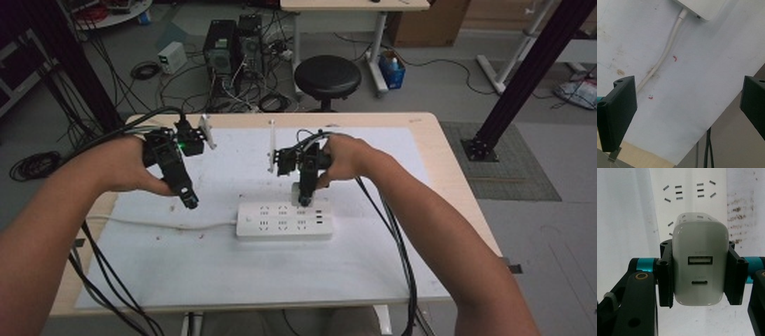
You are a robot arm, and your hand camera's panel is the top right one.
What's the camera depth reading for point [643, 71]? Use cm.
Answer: 29.8
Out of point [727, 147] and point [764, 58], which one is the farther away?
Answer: point [727, 147]
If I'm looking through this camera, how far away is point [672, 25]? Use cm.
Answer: 27.1
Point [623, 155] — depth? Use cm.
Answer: 36.5
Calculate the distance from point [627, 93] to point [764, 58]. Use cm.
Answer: 27.6
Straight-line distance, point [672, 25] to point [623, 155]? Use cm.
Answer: 32.1
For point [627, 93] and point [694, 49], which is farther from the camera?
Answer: point [694, 49]
